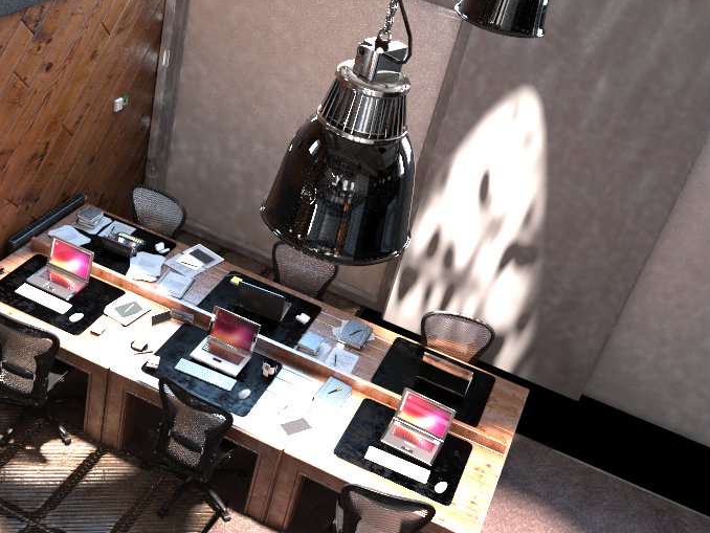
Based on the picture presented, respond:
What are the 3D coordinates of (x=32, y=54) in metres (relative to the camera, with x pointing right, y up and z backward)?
(-2.37, 1.56, -6.69)

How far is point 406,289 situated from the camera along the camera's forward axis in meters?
8.53

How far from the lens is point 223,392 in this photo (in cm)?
652

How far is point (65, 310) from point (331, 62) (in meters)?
3.17

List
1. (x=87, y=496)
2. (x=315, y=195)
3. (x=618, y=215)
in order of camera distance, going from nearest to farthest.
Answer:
(x=315, y=195) < (x=87, y=496) < (x=618, y=215)

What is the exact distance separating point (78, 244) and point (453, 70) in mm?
3421

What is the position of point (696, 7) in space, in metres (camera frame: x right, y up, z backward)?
(2.37, 1.80, -6.66)

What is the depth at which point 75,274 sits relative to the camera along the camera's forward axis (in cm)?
715

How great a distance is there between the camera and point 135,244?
24.9ft

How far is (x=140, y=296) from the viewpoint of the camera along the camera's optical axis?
283 inches

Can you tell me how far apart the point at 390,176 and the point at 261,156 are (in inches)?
253

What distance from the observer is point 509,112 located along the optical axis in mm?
7452

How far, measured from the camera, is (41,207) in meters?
7.63

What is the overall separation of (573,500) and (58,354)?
13.7 feet

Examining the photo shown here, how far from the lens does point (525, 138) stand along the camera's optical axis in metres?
7.51

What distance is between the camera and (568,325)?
26.7 feet

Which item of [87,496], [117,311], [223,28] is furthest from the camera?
[223,28]

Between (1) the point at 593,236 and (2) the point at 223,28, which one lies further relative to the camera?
(2) the point at 223,28

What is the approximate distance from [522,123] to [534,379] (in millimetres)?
2409

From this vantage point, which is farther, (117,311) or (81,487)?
(117,311)

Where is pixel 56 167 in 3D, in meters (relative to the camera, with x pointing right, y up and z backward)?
(-2.50, 0.83, -7.60)

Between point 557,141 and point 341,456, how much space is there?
9.96 feet

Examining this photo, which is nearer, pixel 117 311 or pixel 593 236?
pixel 117 311
